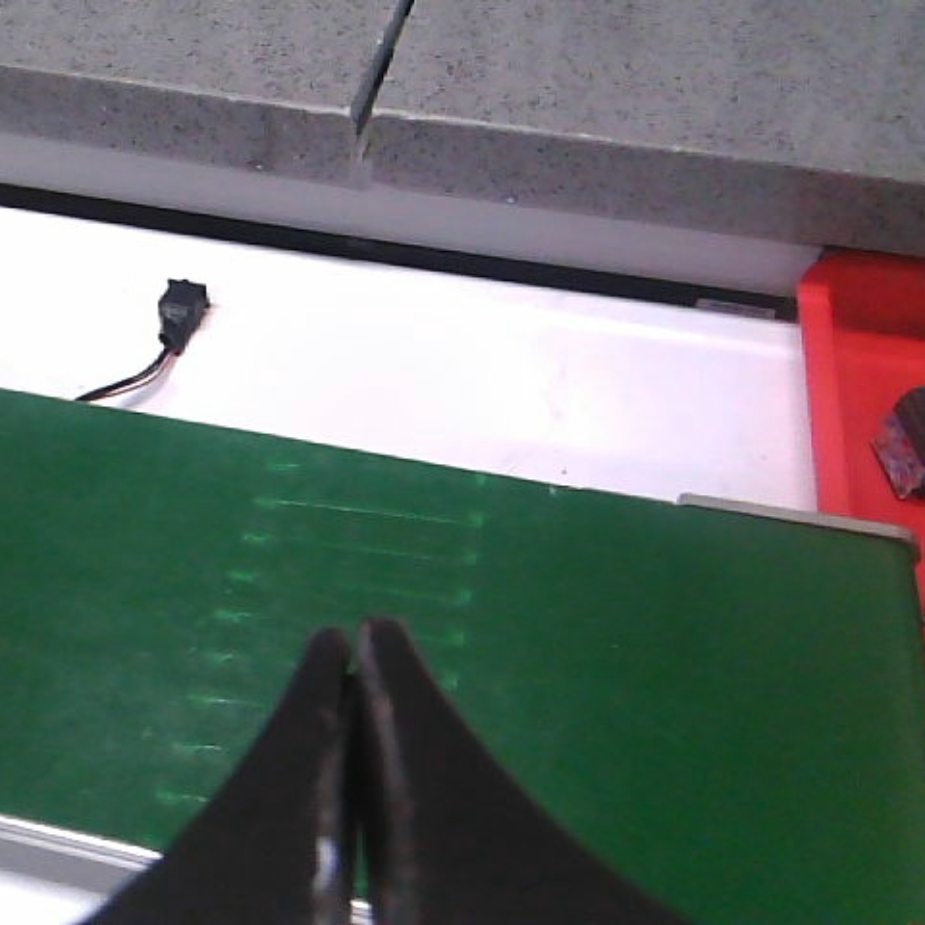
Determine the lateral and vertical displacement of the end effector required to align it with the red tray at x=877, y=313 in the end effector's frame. Right 24.6 cm and down 3.2 cm
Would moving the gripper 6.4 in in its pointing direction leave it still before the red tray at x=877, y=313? Yes
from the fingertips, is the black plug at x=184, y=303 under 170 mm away No
